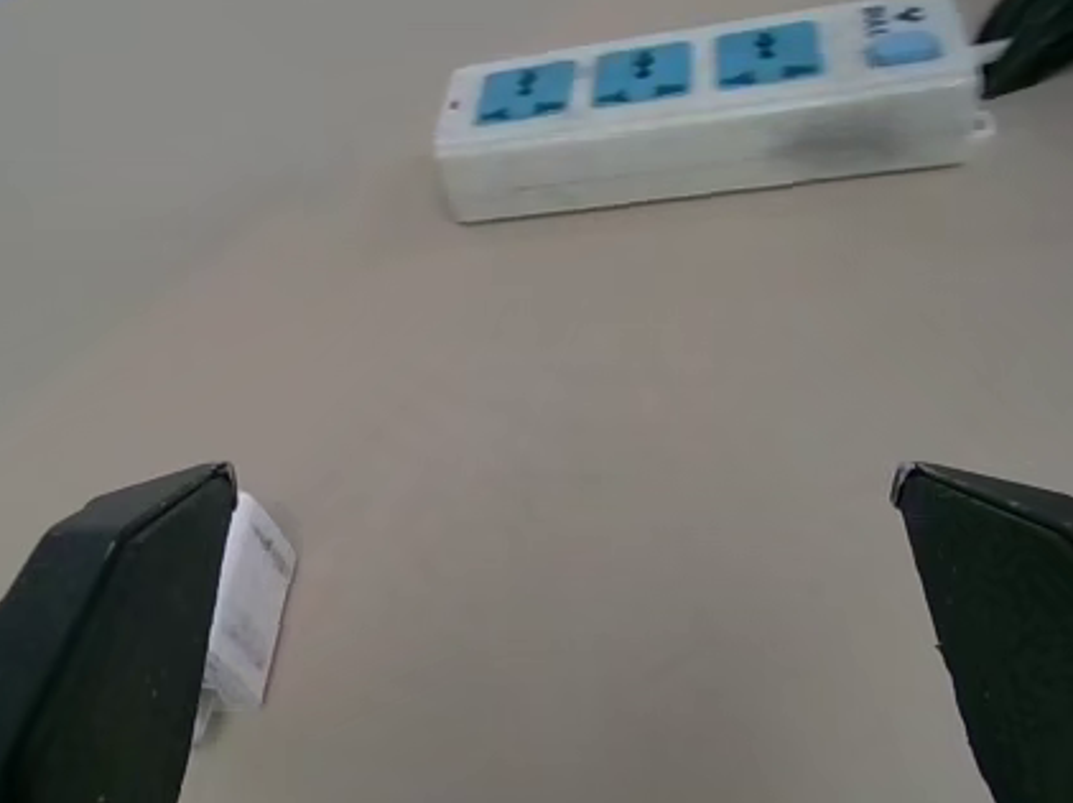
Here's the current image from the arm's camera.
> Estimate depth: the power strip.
29.8 cm
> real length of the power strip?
16.4 cm
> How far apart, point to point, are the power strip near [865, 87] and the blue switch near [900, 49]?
1.9 cm
